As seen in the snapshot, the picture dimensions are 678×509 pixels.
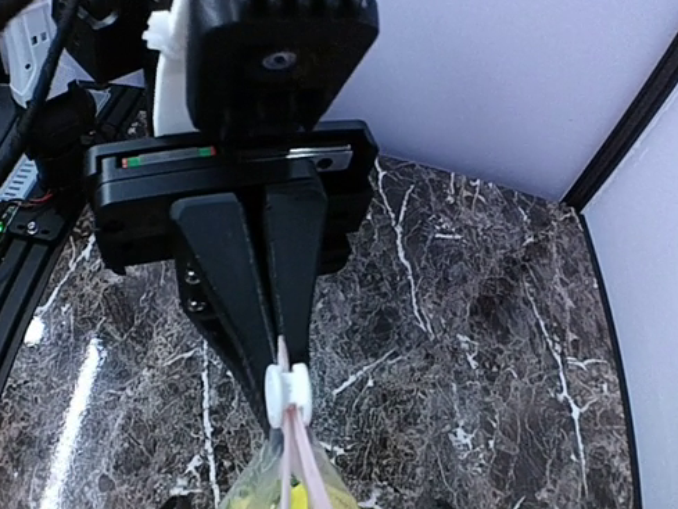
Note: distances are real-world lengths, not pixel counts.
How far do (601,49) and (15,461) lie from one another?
0.846 meters

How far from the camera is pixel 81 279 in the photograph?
0.455 m

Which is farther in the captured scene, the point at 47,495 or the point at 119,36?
the point at 47,495

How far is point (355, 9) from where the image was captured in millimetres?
79

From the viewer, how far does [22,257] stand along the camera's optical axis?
0.453m

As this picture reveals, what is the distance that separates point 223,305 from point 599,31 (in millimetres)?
655

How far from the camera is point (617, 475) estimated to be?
455 millimetres

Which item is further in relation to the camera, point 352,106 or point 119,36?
point 352,106

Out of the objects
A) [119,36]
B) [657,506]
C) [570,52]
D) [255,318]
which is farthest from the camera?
[570,52]

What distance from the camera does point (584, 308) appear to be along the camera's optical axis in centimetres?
59.5

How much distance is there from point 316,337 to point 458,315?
0.567 ft

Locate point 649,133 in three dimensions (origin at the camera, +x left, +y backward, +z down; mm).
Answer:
(-472, -603, -187)

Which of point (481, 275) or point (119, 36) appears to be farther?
point (481, 275)

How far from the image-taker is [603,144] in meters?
0.680

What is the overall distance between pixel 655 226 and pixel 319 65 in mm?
652

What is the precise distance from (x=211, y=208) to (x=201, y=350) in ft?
1.125

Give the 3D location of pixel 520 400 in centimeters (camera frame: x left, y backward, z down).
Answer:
(-20.5, -49.0, 16.0)

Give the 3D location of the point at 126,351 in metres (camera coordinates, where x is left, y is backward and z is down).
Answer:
(0.206, -0.423, 0.093)

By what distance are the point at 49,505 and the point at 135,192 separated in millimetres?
356

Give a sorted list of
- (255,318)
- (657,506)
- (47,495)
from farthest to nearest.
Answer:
(657,506)
(47,495)
(255,318)

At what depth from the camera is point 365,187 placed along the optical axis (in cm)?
17.6

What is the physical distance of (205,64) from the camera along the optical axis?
0.088 meters

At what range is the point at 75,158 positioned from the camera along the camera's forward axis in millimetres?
484
